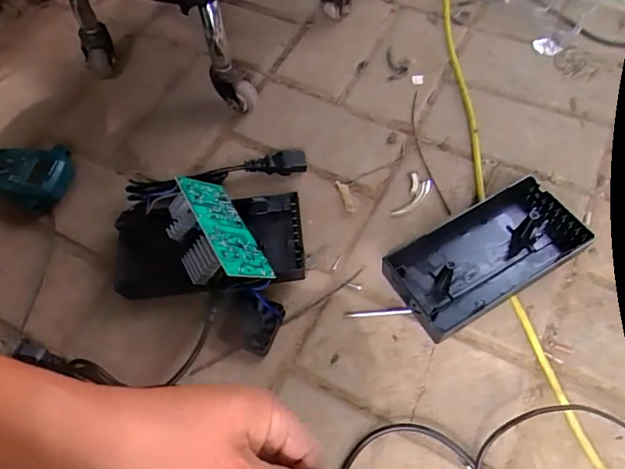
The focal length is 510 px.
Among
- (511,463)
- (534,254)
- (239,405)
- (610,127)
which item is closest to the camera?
(239,405)

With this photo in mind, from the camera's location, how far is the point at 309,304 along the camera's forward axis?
486 mm

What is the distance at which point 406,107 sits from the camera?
597 mm

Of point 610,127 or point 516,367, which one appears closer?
point 516,367

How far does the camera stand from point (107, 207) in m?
0.548

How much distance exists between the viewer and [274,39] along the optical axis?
0.650 meters

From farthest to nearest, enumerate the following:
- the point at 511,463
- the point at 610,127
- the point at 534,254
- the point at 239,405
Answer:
the point at 610,127 > the point at 534,254 > the point at 511,463 > the point at 239,405

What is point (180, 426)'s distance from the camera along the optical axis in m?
0.220

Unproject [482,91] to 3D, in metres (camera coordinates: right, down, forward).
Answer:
(0.198, -0.166, 0.591)

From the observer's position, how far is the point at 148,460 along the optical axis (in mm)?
208

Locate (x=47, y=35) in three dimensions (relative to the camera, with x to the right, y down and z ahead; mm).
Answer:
(-366, -275, 701)

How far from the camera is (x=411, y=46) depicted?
63.2 centimetres

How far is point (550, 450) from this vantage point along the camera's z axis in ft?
1.358

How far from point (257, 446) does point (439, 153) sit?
40.9cm

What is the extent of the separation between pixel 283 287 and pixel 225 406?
266 millimetres

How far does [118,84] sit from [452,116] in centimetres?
41.7

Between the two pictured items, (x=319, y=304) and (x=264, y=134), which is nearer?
(x=319, y=304)

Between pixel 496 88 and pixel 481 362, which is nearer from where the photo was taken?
pixel 481 362

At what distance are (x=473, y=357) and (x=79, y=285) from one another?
38.6 centimetres

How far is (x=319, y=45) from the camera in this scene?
2.097 ft

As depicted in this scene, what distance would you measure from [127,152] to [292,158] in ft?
0.640

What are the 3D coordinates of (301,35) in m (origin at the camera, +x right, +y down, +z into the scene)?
(-0.014, -0.256, 0.654)

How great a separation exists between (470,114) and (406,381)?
0.304m
